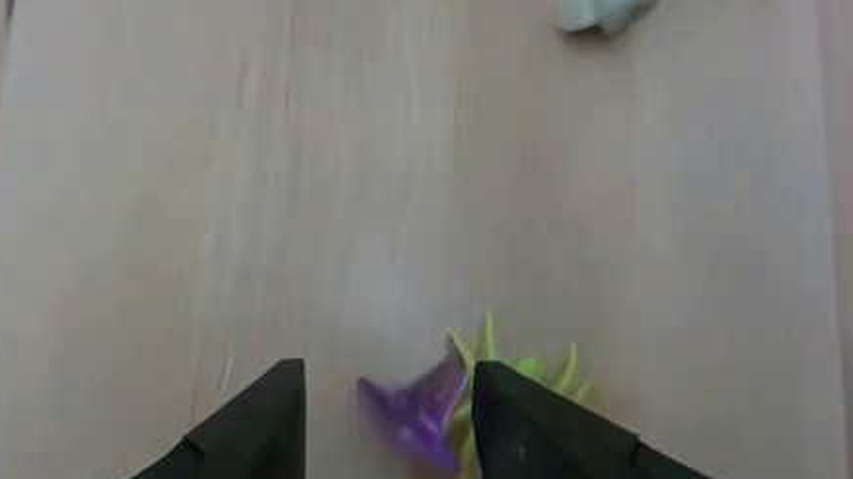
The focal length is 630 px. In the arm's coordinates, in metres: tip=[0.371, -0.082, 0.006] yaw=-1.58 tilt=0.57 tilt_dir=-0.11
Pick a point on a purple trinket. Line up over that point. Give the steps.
Purple trinket: at (415, 415)
Going straight down, the gripper lands at: (384, 390)
Offset right in the picture ≈ 0.005 m
Offset up in the picture ≈ -0.004 m
Picture right, in the arm's axes = (cos(yaw), sin(yaw)) = (cos(-1.58), sin(-1.58)) = (-0.009, -1.000)
Picture up, in the arm's axes = (-sin(yaw), cos(yaw)) = (1.000, -0.009)
Move = offset right × picture right + offset up × picture up = 0.005 × (-0.009, -1.000) + (-0.004) × (1.000, -0.009) = (-0.004, -0.005) m
Target = tip + move = (0.371, -0.082) + (-0.004, -0.005) = (0.367, -0.087) m
Distance to move = √((-0.004)² + (-0.005)²) = 0.006 m
Lined up already (within 0.02 m)? 0.006 < 0.02, so yes
